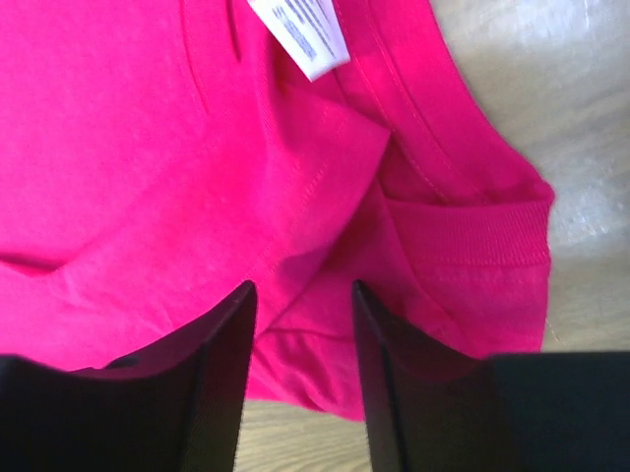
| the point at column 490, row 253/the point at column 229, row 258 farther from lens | point at column 229, row 258 |
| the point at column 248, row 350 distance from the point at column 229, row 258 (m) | 0.057 |
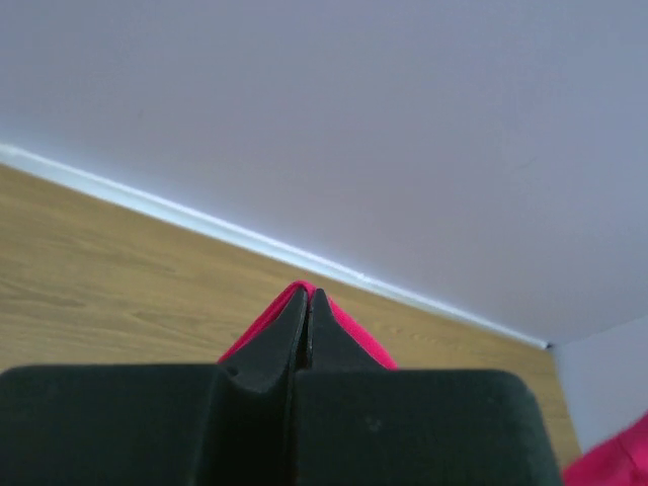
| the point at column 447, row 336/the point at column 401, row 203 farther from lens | point at column 447, row 336 |
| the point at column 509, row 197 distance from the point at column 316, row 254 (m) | 0.310 |
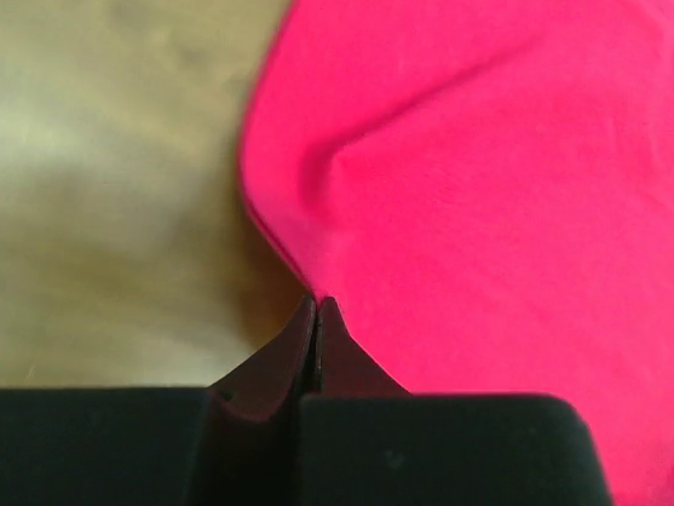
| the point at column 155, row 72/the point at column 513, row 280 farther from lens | point at column 513, row 280 |
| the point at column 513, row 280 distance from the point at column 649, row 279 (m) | 0.154 |
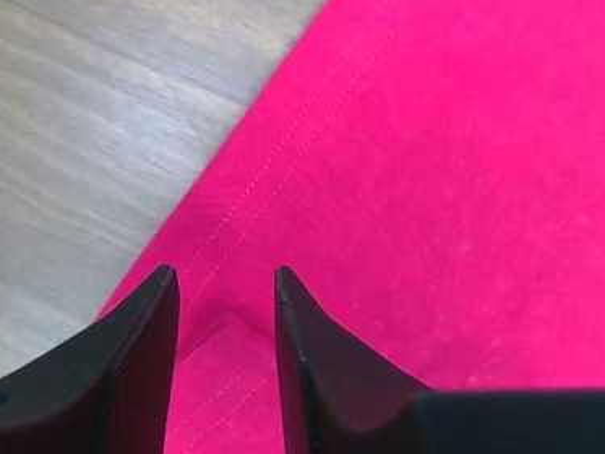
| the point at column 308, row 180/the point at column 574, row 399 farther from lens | point at column 308, row 180 |
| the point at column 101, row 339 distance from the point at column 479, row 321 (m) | 0.132 |
